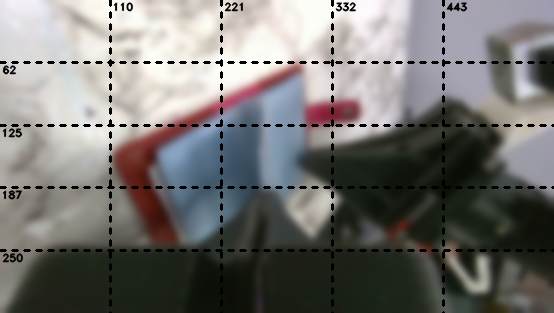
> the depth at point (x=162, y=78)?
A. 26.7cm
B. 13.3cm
B.
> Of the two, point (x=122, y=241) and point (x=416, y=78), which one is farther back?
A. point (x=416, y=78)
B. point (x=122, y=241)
A.
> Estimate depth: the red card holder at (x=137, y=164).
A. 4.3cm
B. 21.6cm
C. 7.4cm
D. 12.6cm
D.
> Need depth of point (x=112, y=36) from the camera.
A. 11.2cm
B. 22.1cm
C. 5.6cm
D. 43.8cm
A.
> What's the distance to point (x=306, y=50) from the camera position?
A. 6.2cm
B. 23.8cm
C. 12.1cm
B.
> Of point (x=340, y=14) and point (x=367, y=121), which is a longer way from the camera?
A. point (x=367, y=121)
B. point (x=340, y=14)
A.
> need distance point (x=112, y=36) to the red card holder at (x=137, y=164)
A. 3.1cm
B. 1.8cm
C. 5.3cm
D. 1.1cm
C.
